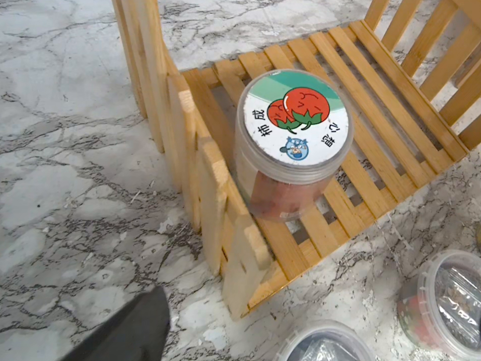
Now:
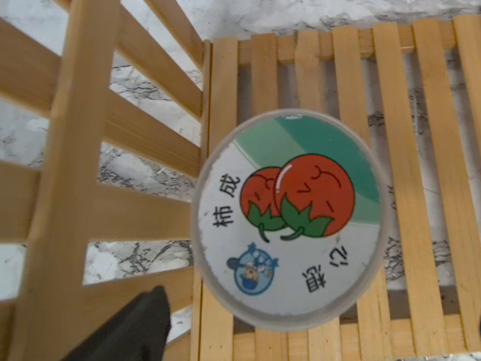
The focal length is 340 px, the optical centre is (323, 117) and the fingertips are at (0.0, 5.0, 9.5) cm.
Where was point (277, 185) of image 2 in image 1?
[285, 107]
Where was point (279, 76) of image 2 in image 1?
[213, 94]
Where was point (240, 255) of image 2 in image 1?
[285, 144]
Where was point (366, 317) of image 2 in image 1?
[341, 211]
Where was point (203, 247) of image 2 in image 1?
[261, 148]
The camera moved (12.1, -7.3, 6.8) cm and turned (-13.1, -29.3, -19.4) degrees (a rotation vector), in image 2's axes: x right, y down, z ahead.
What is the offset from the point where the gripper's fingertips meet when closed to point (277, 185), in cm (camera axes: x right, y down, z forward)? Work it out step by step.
Same point in image 1: (285, 107)
Lens distortion: small
With the camera's turn undone = (285, 107) rotated by (13.1, 29.3, 19.4) degrees = (487, 41)
Disparity in x = 487 − 277 = 210 px
Pixels from centre = 487 − 323 = 164 px
Depth = (focal length × move right − pixels from centre × move ahead) / disparity = (340 × 12.1 − 164 × 6.8) / 210 = (4114 − 1115.2) / 210 = 2998.8 / 210 = 14.3 cm
Right of the camera = (x − centre x) × depth / focal length = (277 − 323) × 14.3 / 340 = -1.9 cm
Down from the camera = (y − centre y) × depth / focal length = (185 − 117) × 14.3 / 340 = 2.9 cm
From the fingertips = (right, down, depth) − fingertips = (-1.9, 2.9, 14.3) − (0.0, 5.0, 9.5) = (-1.9, -2.1, 4.8) cm
Between the fingers? no
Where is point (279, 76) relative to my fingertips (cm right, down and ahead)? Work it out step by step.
Same point in image 1: (213, 94)
Lens distortion: small
With the camera's turn undone = (213, 94) rotated by (13.1, 29.3, 19.4) degrees = (416, 8)
Disparity in x = 416 − 279 = 137 px
Pixels from centre = 416 − 323 = 93 px
Depth = (focal length × move right − pixels from centre × move ahead) / disparity = (340 × 12.1 − 93 × 6.8) / 137 = (4114 − 632.4) / 137 = 3481.6 / 137 = 25.4 cm
Right of the camera ≈ -3.3 cm
Down from the camera ≈ -2.9 cm
From the fingertips = (right, down, depth) − fingertips = (-3.3, -2.9, 25.4) − (0.0, 5.0, 9.5) = (-3.3, -7.9, 15.9) cm
Between the fingers? no
